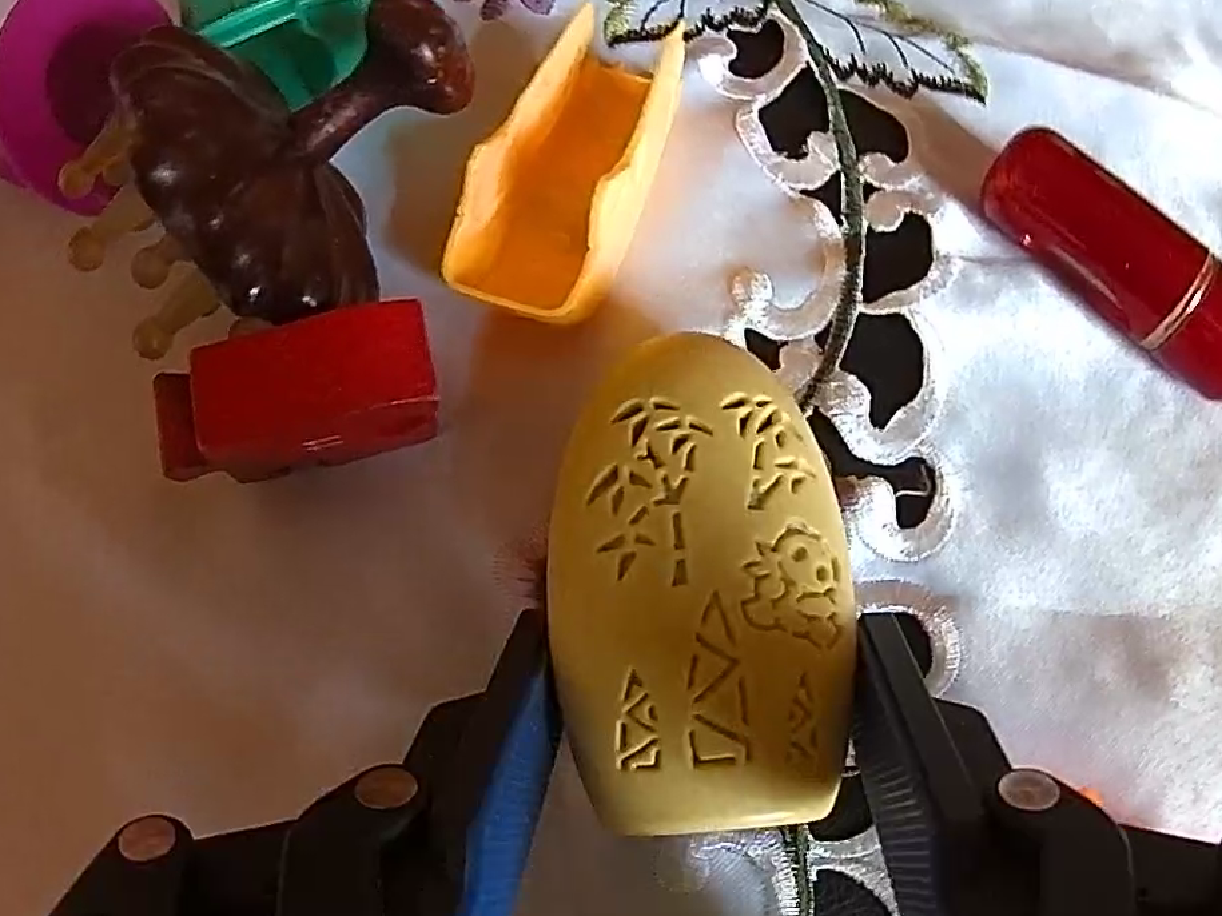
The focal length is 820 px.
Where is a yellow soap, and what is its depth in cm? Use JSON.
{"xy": [696, 569], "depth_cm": 10.3}
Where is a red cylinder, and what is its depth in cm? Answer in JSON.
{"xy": [1111, 245], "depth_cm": 15.0}
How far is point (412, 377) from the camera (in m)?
0.11
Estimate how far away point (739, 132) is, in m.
0.17
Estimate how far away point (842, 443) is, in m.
0.14
